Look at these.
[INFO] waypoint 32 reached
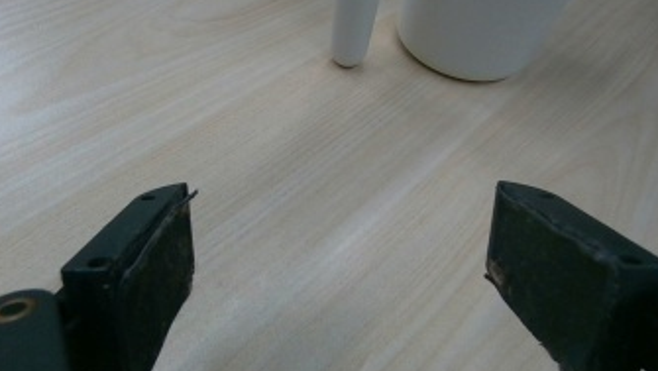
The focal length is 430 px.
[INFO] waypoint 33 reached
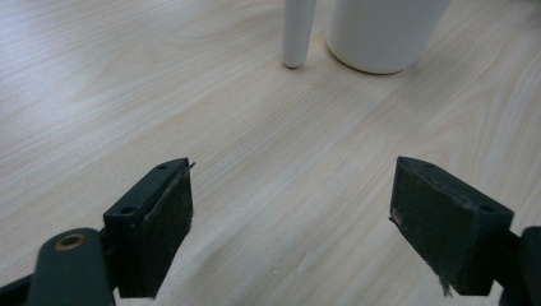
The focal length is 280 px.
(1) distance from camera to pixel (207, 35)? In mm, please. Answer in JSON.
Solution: {"answer_mm": 218}
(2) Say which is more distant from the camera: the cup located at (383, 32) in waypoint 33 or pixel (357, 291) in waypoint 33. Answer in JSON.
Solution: {"answer": "cup located at (383, 32) in waypoint 33"}
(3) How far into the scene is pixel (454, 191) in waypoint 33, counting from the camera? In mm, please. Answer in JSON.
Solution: {"answer_mm": 69}
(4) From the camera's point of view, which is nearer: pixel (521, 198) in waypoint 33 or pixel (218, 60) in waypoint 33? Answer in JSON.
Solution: {"answer": "pixel (521, 198) in waypoint 33"}
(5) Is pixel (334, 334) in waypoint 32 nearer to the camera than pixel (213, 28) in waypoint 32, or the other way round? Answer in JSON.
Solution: {"answer": "pixel (334, 334) in waypoint 32"}
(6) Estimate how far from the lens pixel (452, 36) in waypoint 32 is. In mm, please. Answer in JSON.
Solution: {"answer_mm": 194}
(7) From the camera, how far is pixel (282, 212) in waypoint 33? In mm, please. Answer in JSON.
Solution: {"answer_mm": 136}
